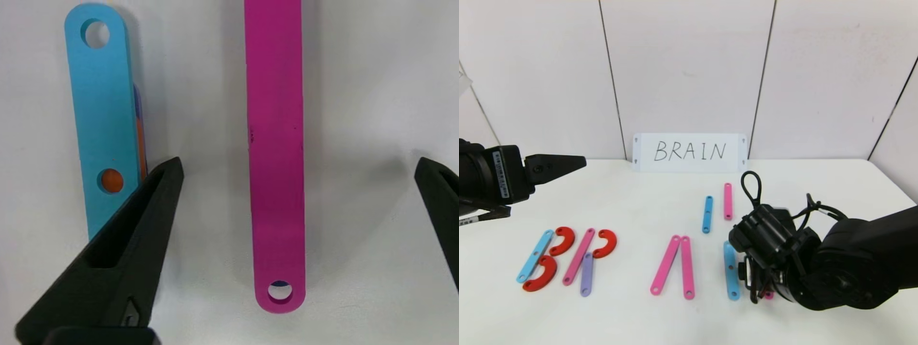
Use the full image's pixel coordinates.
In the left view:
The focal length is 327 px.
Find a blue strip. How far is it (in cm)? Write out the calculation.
Position in the image: (102, 125)
Endpoints: (75, 123), (136, 116)
Apparent span = √((136 - 75)² + (123 - 116)²) = 61 px
True span ≈ 2.1 cm
Distance from the camera = focal length × true span / apparent span = 327 × 2.1 / 61 = 11.3 cm
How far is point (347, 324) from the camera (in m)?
0.138
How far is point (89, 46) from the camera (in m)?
0.114
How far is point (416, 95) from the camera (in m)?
0.127
